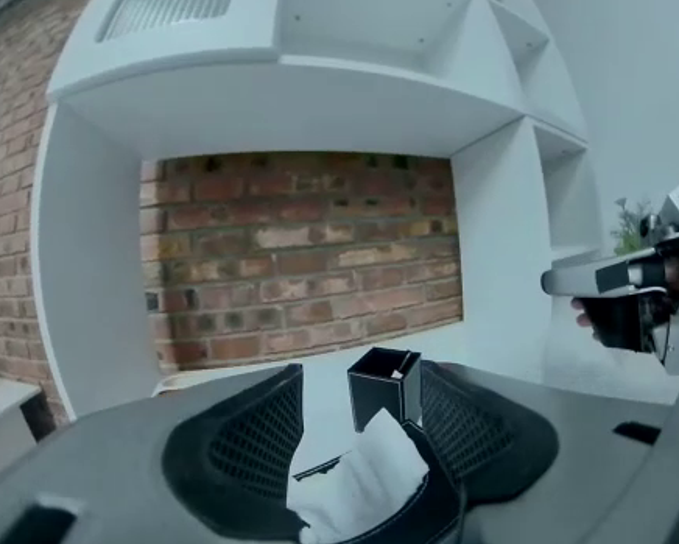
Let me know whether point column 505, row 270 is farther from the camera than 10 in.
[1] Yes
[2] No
1
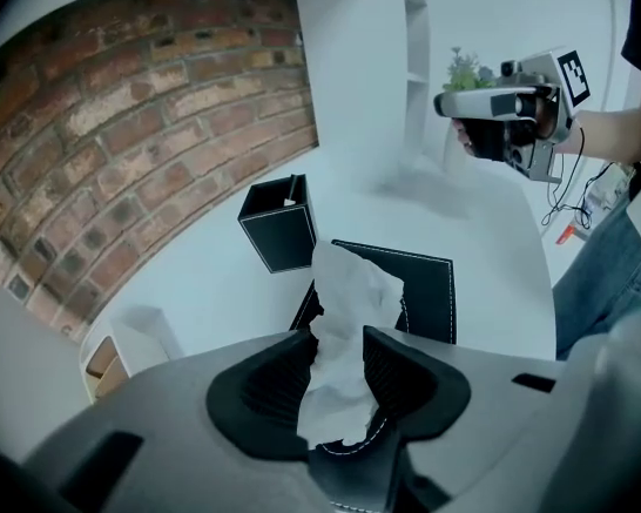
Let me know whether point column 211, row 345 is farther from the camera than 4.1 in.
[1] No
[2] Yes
2
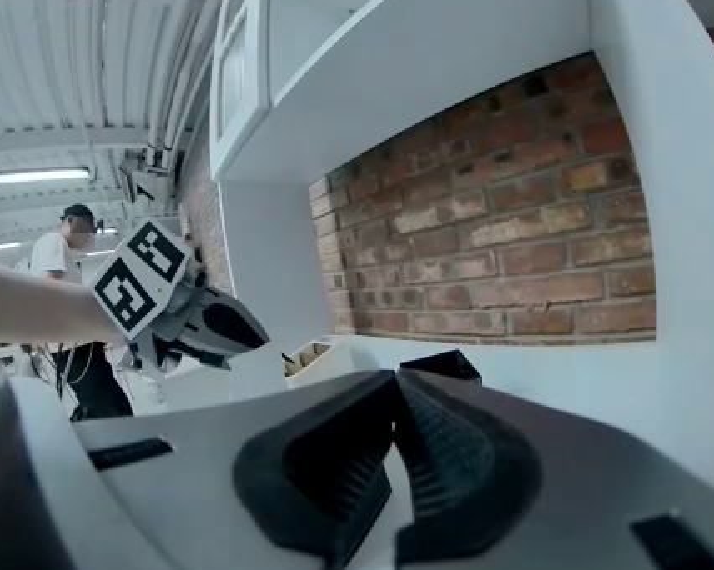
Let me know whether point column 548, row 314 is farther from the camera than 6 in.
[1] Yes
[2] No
1
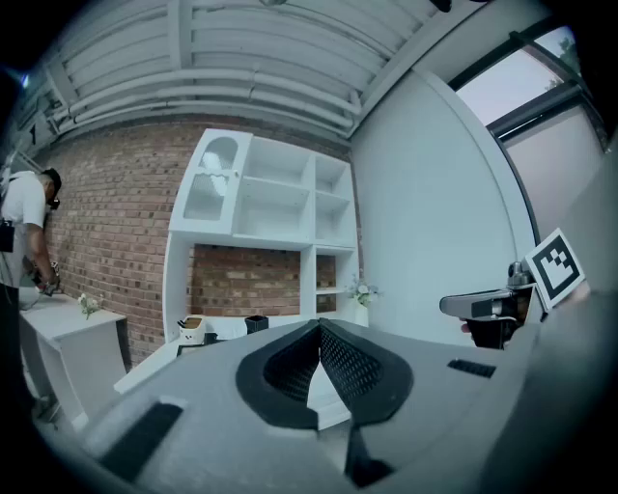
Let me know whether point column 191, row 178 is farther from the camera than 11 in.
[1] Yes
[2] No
1
